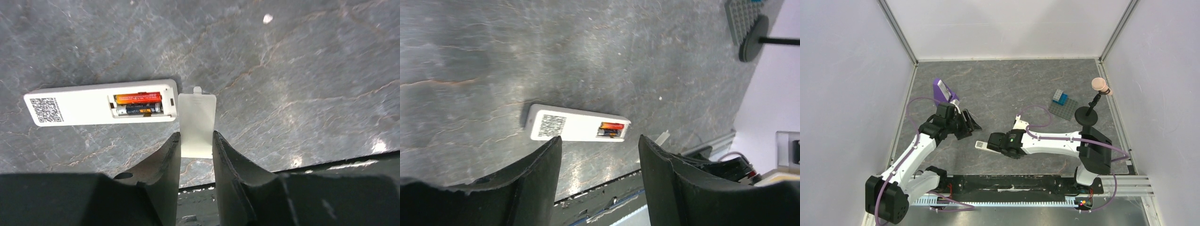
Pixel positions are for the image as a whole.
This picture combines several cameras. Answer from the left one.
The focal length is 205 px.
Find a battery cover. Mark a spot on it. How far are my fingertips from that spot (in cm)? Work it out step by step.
Where the fingertips would meet: pixel (197, 136), depth ≈ 14.9 cm
Battery cover: pixel (196, 113), depth ≈ 13.5 cm
Ahead = object depth − fingertip depth = 13.5 − 14.9 = -1.4 cm
Right of the fingertips ≈ 0.0 cm
Down from the fingertips ≈ -1.7 cm
Total distance = √(ahead² + right² + down²) = √((-1.4)² + 0.0² + (-1.7)²) = 2.2 cm
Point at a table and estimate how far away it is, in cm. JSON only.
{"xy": [282, 71], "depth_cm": 17.7}
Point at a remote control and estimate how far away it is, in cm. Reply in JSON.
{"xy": [75, 108], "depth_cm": 19.2}
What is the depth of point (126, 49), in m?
0.186
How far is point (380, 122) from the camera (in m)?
0.183
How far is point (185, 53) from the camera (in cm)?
18.1
